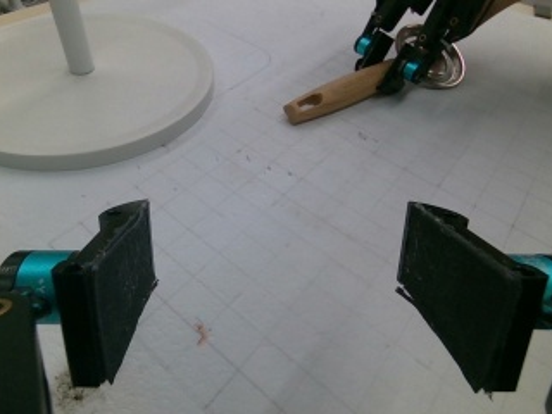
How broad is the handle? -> 0.021 meters wide.
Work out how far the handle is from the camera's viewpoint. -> Estimated at 0.289 meters.
